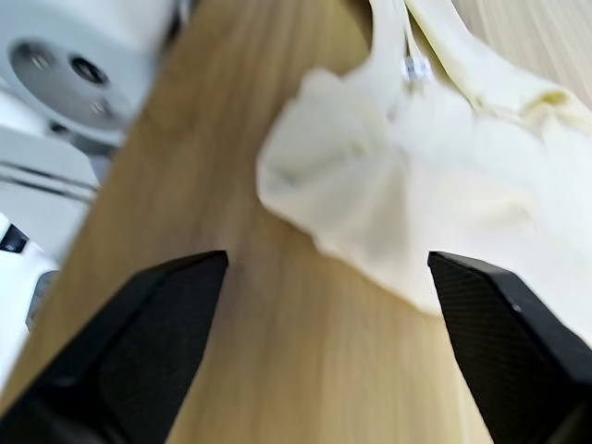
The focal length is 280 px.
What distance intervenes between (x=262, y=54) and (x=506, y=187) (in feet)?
0.53

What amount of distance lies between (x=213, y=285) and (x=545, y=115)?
10.53 inches

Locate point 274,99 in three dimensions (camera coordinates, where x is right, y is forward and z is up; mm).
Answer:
(-14, 138, 69)

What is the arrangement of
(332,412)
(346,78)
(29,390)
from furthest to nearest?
(346,78), (332,412), (29,390)

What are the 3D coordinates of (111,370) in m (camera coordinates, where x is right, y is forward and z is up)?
(-0.036, 0.053, -0.025)

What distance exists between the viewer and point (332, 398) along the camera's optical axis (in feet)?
0.36

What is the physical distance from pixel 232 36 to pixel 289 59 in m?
0.03

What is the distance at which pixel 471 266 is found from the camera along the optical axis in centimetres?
7.4

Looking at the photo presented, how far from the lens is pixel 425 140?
0.15 metres

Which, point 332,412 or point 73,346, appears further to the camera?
point 332,412

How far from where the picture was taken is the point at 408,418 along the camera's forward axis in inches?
4.59

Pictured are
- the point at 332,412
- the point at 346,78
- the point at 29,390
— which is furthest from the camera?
the point at 346,78

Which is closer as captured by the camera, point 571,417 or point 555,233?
point 571,417

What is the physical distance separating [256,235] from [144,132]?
59 millimetres

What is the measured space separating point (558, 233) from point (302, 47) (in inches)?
7.40

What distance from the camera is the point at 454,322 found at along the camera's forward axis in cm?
8.3

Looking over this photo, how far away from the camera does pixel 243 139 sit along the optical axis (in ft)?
0.41

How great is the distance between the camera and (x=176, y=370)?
0.236 ft

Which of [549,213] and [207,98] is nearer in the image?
[207,98]

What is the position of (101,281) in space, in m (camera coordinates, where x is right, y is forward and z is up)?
(-0.063, 0.088, -0.013)

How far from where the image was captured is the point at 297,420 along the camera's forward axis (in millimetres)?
104

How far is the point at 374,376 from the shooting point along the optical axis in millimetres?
119

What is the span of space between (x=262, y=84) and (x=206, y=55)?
1.08 inches
